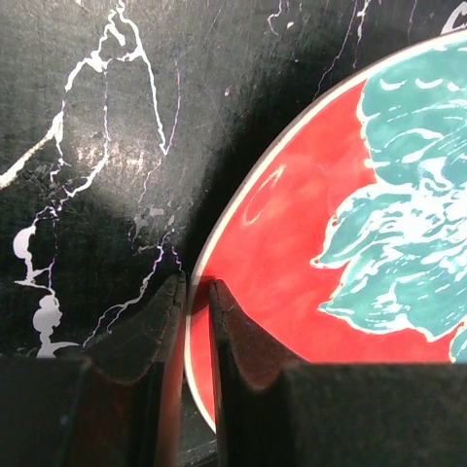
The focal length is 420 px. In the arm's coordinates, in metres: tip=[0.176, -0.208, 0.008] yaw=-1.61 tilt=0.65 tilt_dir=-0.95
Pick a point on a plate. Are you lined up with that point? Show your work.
Plate: at (413, 237)
Where the gripper would land if lowered vertically: (194, 287)
Error right in the image ≈ 0.090 m
Error up in the image ≈ 0.006 m
Image right, in the arm's axes = (cos(yaw), sin(yaw)) = (cos(-1.61), sin(-1.61)) = (-0.039, -0.999)
Image up, in the arm's axes = (-sin(yaw), cos(yaw)) = (0.999, -0.039)
Move = error right × image right + error up × image up = 0.090 × (-0.039, -0.999) + 0.006 × (0.999, -0.039) = (0.002, -0.090) m
New position = tip + move = (0.176, -0.208) + (0.002, -0.090) = (0.178, -0.298) m
Distance to move = √(0.002² + (-0.090)²) = 0.090 m
Lined up (within 0.02 m)? 0.090 ≥ 0.02, so no
